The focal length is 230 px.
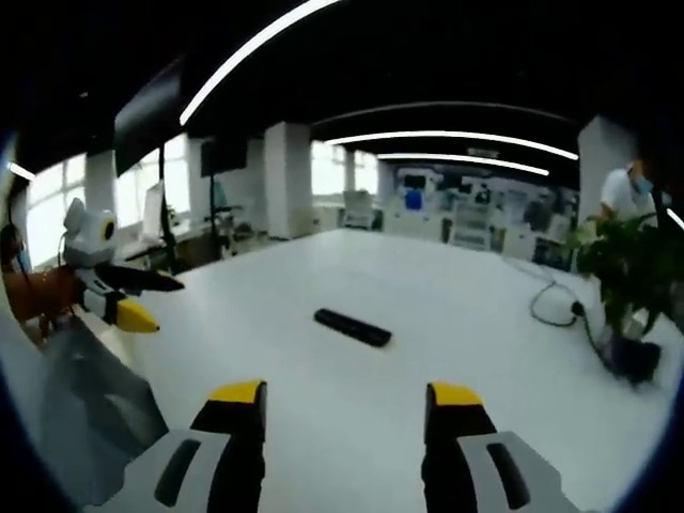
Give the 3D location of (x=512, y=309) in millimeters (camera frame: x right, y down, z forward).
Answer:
(412, 86, 436)

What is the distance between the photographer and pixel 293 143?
3.70 meters

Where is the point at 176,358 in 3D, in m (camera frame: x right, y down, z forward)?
(-0.281, 0.142, 0.285)

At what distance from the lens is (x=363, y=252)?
0.86 meters

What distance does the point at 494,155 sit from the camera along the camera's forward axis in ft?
10.19

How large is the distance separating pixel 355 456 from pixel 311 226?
436.1 cm

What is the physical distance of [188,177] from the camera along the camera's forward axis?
9.803ft

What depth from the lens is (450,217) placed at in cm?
243.8

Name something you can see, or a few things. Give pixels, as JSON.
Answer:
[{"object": "cable", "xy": [556, 305]}]

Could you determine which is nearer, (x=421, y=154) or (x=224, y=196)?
(x=224, y=196)

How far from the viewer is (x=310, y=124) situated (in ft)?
12.72

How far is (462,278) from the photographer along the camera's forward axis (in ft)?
2.04

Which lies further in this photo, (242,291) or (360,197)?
(360,197)

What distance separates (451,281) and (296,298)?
428 millimetres

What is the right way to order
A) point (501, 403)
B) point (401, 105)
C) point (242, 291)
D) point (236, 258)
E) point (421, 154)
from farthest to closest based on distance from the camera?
point (421, 154) → point (401, 105) → point (236, 258) → point (242, 291) → point (501, 403)

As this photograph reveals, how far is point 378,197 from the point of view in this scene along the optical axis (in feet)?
15.74

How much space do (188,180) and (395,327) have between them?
13.769 ft

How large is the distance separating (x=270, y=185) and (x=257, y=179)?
0.41 m
